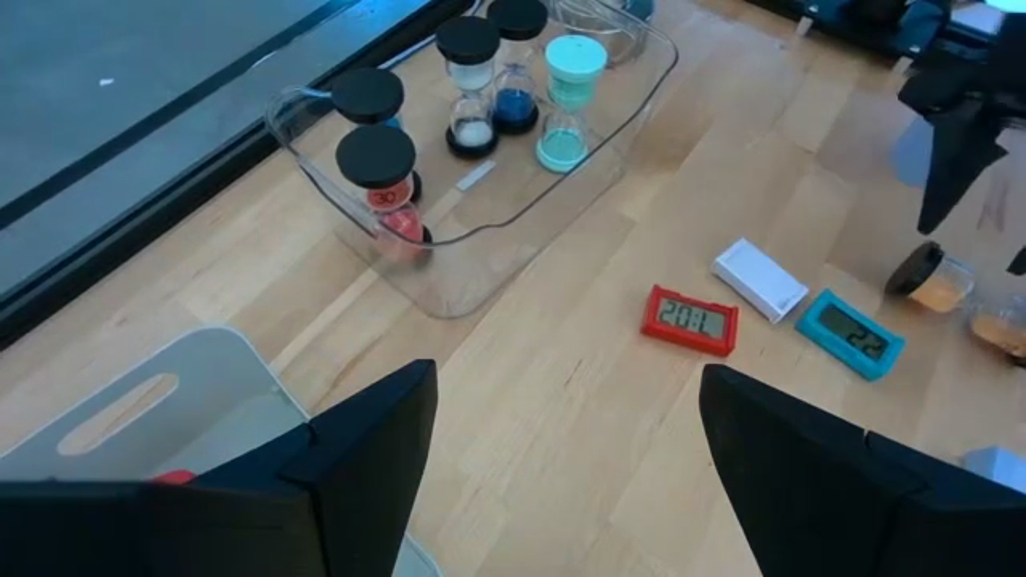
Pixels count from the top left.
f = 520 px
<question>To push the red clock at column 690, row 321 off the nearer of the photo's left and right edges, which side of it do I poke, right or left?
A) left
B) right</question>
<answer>A)</answer>
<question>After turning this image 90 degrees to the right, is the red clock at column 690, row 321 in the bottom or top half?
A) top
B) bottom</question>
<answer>B)</answer>
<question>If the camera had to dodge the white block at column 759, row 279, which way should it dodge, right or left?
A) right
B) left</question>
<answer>B)</answer>
